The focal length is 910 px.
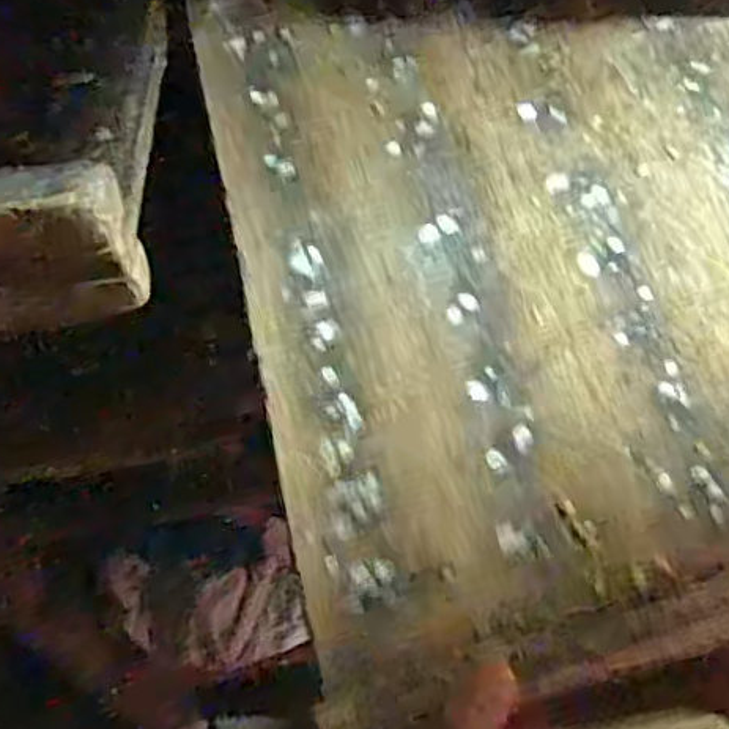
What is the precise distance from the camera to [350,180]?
488 mm

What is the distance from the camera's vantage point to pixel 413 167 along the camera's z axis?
487mm

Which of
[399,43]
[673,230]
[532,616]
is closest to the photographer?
[532,616]

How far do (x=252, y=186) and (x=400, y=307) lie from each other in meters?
0.109

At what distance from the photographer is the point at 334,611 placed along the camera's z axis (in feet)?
1.334

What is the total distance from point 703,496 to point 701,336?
0.262ft

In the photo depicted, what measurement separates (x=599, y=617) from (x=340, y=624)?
11.1 cm

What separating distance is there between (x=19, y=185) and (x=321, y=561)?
210mm

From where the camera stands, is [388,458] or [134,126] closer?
[388,458]

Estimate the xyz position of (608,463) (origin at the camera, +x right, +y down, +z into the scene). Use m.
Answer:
(0.115, 0.046, 0.418)

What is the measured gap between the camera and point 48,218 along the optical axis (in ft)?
1.349

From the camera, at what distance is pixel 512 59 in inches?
19.76

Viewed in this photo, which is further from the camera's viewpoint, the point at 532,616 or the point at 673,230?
the point at 673,230

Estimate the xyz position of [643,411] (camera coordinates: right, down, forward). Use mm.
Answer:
(133, 22, 424)

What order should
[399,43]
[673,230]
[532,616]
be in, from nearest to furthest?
[532,616]
[673,230]
[399,43]

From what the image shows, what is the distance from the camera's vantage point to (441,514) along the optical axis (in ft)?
1.370

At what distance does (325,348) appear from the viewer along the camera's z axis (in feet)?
1.487

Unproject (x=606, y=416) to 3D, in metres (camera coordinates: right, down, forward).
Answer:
(0.116, 0.024, 0.426)

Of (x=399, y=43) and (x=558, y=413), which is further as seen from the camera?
(x=399, y=43)

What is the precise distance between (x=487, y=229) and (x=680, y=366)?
0.121 m

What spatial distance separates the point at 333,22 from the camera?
0.527 meters

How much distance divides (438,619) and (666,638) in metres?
0.098

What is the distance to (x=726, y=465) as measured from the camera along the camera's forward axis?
0.410 m
